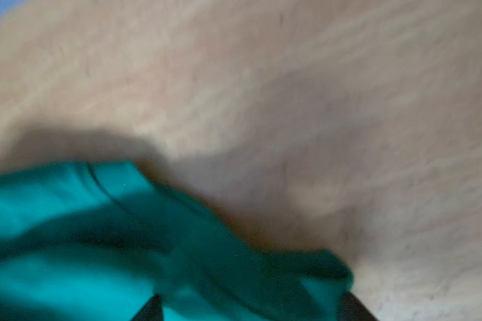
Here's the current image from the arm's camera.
Query: How far ahead of the fingertips, in the direction they point, is the green cloth located at (60, 292)? Roughly is fine. Use a full sentence.
Result: Counting only the direction the gripper points, the green cloth located at (60, 292) is ahead of the jaw tips by 20 mm.
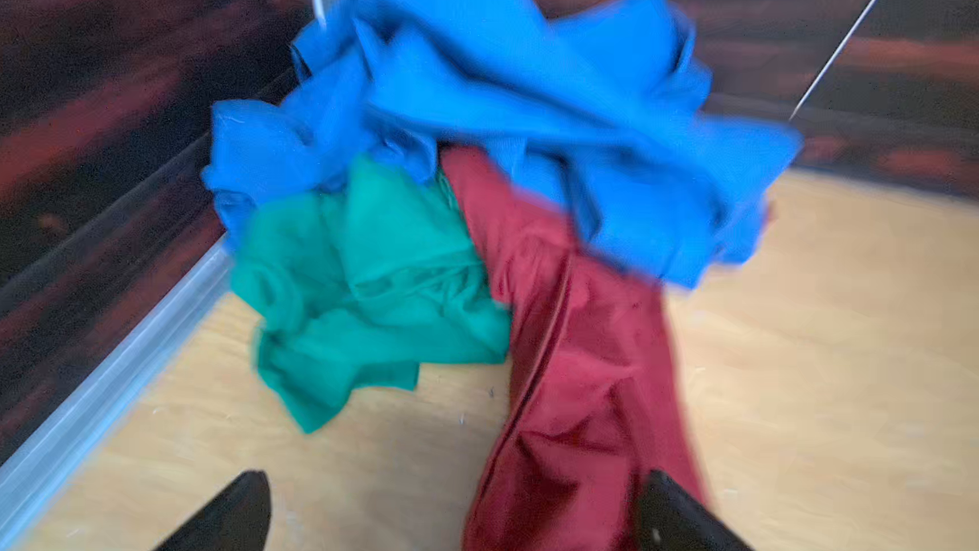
Query: How far ahead of the fingertips, in the direction they point, is the large royal-blue cloth located at (507, 88)? Roughly is fine. Use a full sentence.
Result: Counting only the direction the gripper points, the large royal-blue cloth located at (507, 88) is ahead of the jaw tips by 174 mm.
